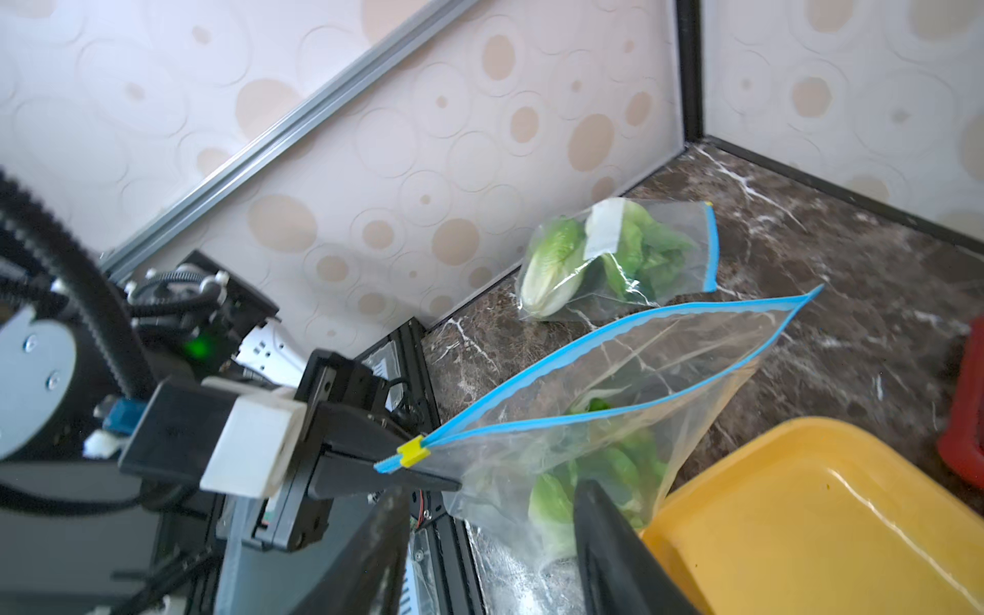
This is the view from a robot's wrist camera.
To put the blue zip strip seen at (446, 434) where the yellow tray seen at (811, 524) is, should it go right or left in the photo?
right
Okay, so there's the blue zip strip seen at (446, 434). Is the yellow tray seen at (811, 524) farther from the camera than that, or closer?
farther
